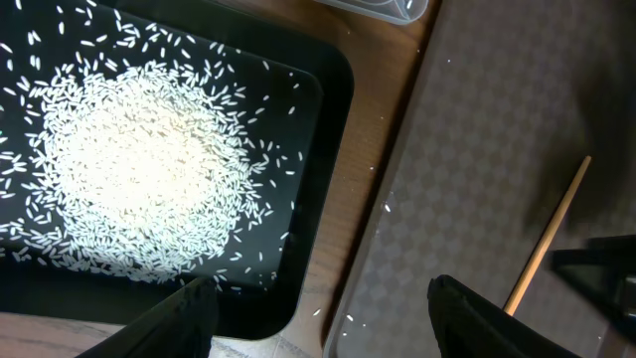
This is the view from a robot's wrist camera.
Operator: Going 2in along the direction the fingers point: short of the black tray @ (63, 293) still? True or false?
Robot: True.
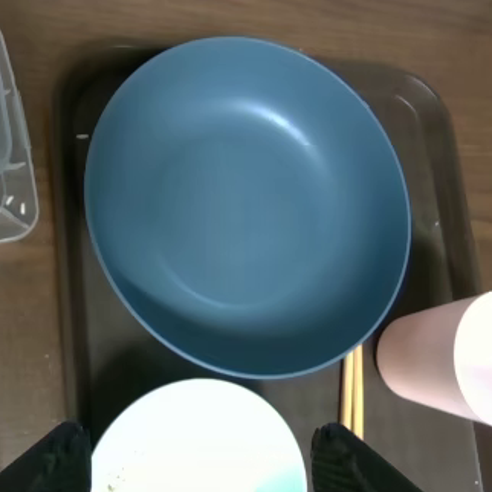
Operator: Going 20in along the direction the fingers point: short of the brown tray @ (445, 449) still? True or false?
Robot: False.
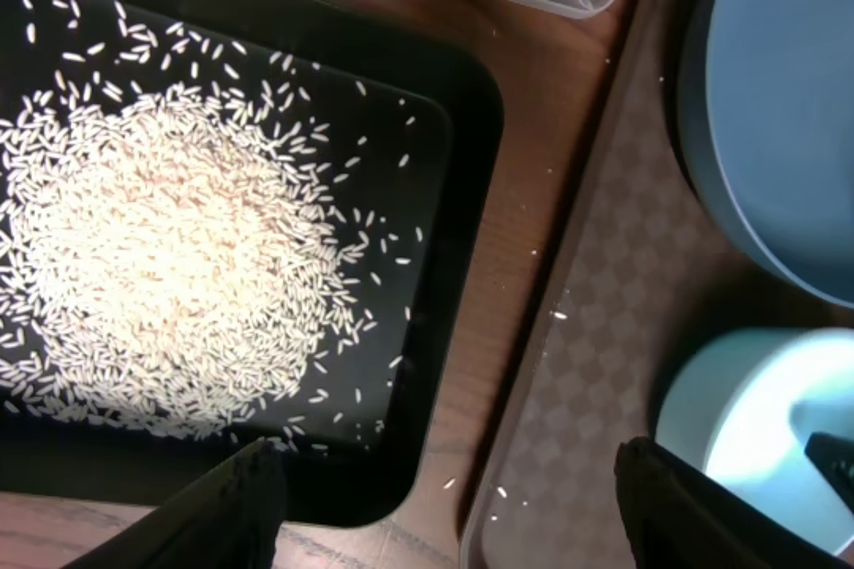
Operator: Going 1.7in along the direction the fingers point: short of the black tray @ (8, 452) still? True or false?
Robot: True.
